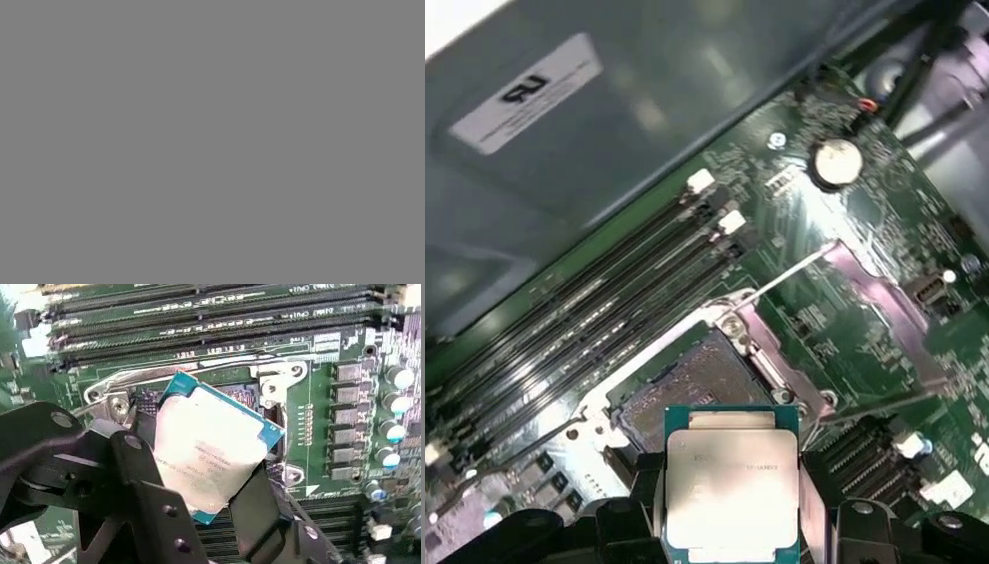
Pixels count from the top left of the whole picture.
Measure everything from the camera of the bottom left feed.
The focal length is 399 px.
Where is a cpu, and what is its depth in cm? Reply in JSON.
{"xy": [213, 454], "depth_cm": 14.4}
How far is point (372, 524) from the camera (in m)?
0.203
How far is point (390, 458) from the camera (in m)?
0.191
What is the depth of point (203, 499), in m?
0.152
